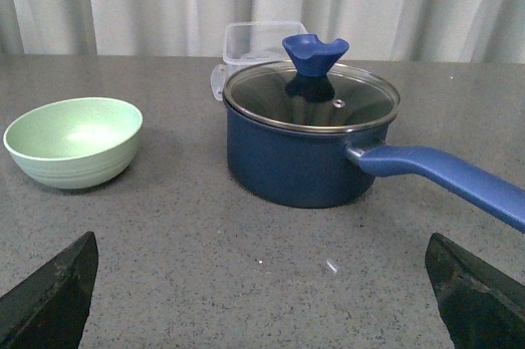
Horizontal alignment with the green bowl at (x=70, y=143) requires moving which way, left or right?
Left.
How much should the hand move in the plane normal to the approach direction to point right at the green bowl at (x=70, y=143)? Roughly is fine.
Left by 18 cm; down by 15 cm.
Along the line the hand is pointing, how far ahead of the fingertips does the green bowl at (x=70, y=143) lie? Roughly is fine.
32 cm.
